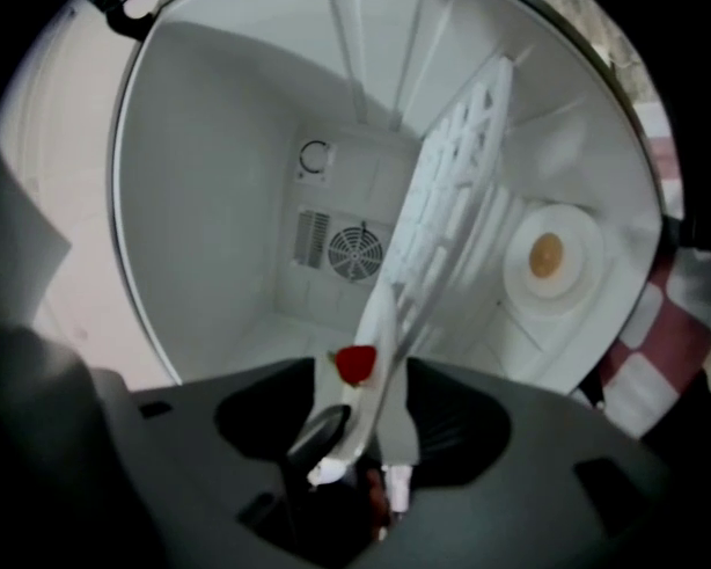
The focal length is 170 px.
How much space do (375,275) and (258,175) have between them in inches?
8.04

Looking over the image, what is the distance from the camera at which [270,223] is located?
0.737 ft

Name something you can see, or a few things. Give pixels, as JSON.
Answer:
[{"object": "strawberry", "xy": [353, 363]}]

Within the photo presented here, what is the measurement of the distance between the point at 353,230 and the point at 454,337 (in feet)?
0.903

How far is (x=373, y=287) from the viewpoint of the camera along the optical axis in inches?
10.96

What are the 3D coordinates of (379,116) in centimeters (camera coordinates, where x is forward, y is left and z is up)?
(14.0, -2.6, 17.8)

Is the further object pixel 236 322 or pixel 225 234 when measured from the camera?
pixel 236 322

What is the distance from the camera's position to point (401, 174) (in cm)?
20.3

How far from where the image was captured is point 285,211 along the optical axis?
238mm

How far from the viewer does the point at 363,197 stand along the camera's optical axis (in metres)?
0.222

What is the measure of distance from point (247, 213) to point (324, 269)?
138 mm

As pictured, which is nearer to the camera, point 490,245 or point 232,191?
point 232,191

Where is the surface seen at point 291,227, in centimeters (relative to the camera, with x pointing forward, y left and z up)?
(24.9, 9.8, 8.6)

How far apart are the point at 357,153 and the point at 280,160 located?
0.332 feet

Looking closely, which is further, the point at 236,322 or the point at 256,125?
the point at 236,322

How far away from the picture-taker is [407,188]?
0.210 m

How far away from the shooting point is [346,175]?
21.1 cm

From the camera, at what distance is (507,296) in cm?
21.8
